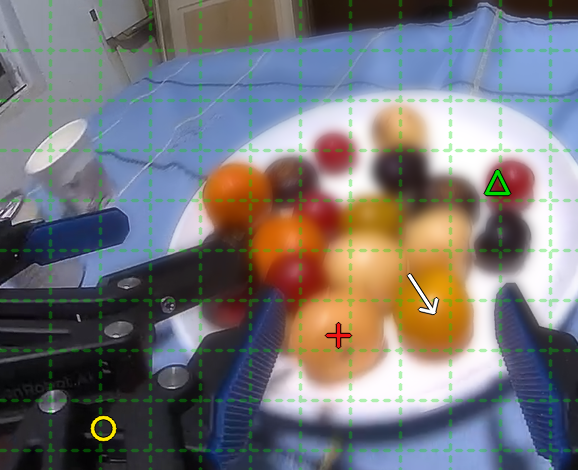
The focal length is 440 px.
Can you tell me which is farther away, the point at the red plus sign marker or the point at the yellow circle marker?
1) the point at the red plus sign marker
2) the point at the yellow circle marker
1)

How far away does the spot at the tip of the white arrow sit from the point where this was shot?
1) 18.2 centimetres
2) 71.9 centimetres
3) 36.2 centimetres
1)

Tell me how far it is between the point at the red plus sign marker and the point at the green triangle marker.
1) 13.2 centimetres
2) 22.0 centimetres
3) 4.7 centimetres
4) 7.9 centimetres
1)

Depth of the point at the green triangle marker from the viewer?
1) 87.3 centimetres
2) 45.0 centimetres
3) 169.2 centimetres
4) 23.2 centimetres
4)

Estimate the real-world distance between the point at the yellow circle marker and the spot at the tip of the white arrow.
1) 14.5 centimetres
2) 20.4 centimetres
1)

